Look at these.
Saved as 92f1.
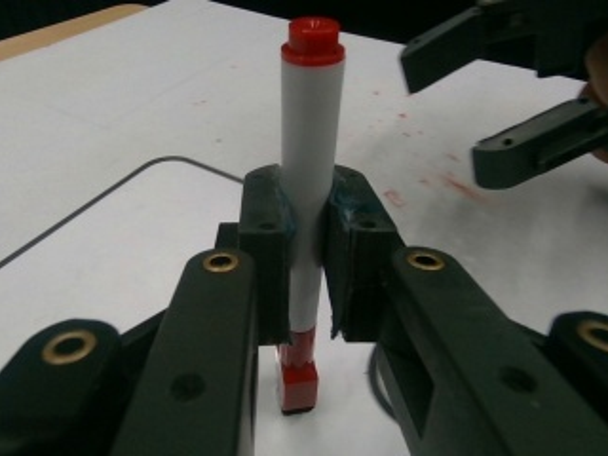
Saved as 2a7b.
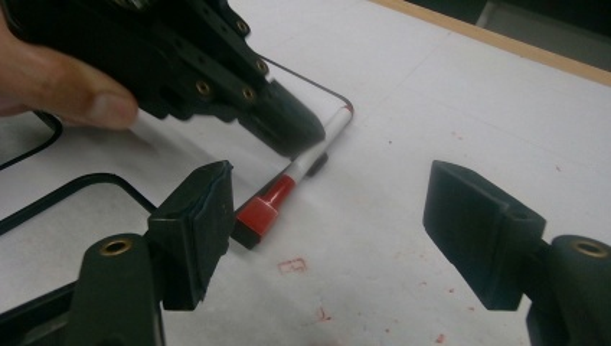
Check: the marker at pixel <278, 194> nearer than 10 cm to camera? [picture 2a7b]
No.

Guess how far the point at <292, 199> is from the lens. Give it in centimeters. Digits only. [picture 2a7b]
18.5

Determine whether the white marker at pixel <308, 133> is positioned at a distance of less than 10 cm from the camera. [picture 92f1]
Yes.

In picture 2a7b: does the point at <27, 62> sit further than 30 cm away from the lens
No.

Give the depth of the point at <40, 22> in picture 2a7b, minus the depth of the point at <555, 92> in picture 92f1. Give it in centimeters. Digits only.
-25.5

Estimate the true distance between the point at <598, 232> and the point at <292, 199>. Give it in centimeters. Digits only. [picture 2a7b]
18.8

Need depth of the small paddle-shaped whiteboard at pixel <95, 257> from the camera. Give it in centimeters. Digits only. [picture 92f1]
18.2

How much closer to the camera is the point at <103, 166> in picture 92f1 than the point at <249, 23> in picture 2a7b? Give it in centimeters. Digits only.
9.0

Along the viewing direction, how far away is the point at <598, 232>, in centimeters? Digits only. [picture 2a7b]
19.1

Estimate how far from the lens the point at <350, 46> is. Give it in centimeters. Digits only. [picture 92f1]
42.0

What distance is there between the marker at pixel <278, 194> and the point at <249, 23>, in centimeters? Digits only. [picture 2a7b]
23.2

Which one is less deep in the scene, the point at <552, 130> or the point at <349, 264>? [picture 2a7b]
point at <349, 264>

